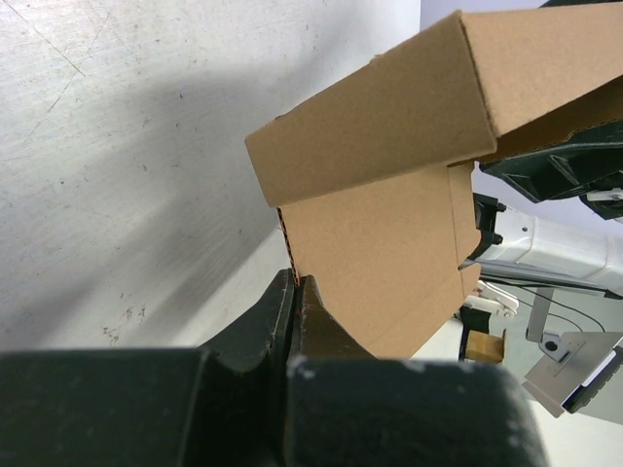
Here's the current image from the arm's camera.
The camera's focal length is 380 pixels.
How far away does the point at [80, 307] sit from the point where this was shot?
[A] 0.07 meters
[B] 0.70 meters
[C] 0.15 meters
[D] 0.32 meters
=> C
Quick one: depth of the point at [448, 149]?
[A] 0.13 meters
[B] 0.08 meters
=> B
0.6 meters: is the point at [236, 274] farther than that from the camera?
[A] Yes
[B] No
=> B
